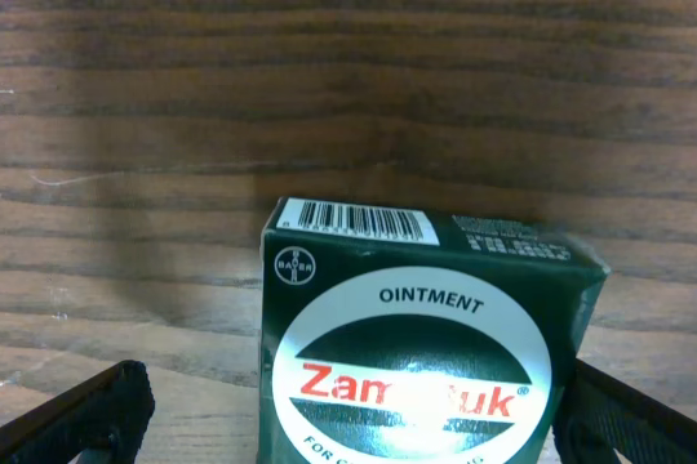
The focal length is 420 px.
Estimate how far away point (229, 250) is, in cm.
10.3
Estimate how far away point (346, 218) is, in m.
0.09
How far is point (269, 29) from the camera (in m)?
0.09
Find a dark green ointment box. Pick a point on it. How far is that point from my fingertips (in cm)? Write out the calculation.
Where the fingertips would meet: at (335, 381), depth ≈ 9.5 cm
Dark green ointment box: at (429, 304), depth ≈ 7.6 cm
Forward = object depth - fingertip depth = 7.6 - 9.5 = -1.9 cm
Right of the fingertips ≈ 1.7 cm
Down from the fingertips ≈ -2.1 cm
Straight-line distance = sqrt(forward^2 + right^2 + down^2) = sqrt((-1.9)^2 + 1.7^2 + (-2.1)^2) = 3.3 cm
